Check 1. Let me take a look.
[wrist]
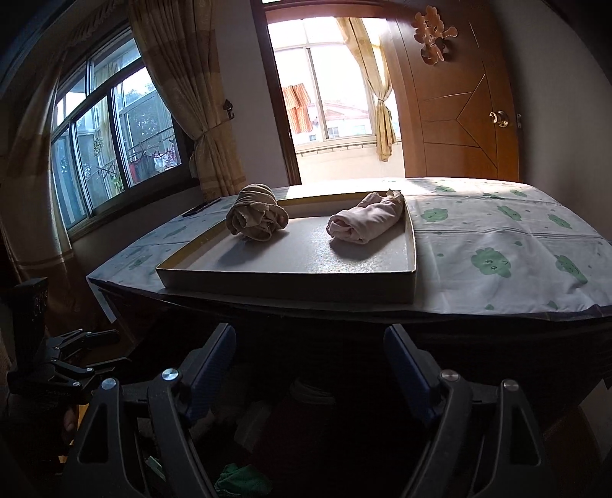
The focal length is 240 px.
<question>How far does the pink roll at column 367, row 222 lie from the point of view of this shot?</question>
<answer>25.9cm</answer>
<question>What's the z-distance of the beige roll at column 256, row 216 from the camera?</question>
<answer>31.9cm</answer>
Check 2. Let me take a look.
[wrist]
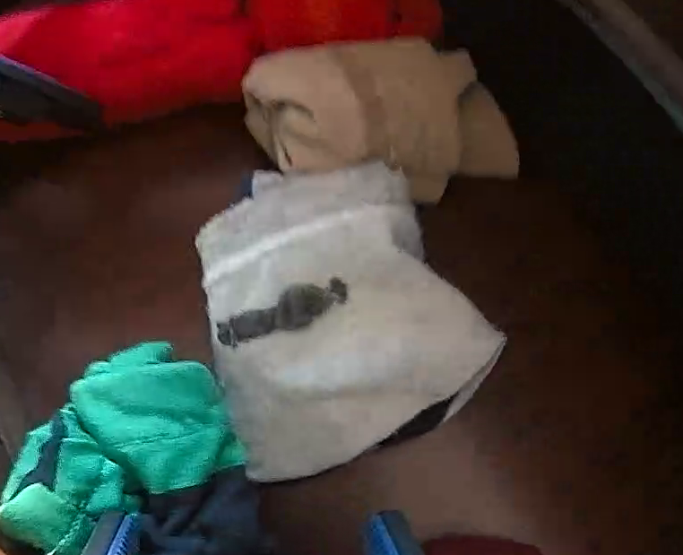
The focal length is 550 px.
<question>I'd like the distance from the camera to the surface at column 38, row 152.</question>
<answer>19.7cm</answer>
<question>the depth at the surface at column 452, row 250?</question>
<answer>18.8cm</answer>
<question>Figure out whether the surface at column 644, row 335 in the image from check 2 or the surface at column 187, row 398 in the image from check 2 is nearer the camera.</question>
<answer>The surface at column 187, row 398 in the image from check 2</answer>
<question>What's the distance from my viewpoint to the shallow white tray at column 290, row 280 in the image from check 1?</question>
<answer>18.4cm</answer>
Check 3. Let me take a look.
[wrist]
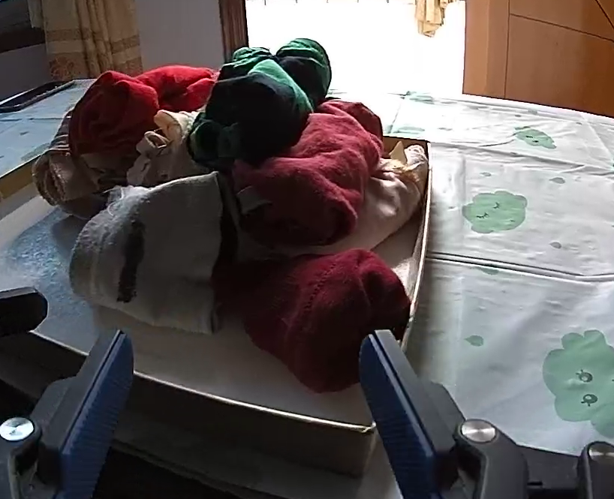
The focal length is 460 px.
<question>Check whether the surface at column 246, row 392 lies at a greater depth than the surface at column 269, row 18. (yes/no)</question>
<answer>No</answer>
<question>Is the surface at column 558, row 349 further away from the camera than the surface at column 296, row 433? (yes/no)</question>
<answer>Yes</answer>
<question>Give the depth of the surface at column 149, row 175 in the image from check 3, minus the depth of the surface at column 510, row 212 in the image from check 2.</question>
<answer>10.0cm</answer>
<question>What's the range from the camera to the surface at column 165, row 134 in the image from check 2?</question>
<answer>20.0cm</answer>
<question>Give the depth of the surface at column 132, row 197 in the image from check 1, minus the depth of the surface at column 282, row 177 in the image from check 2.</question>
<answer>103.6cm</answer>
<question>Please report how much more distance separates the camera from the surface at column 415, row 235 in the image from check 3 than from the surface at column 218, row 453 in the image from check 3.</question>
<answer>13.4cm</answer>
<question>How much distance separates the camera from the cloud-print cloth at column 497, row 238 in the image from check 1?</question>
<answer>21.9cm</answer>
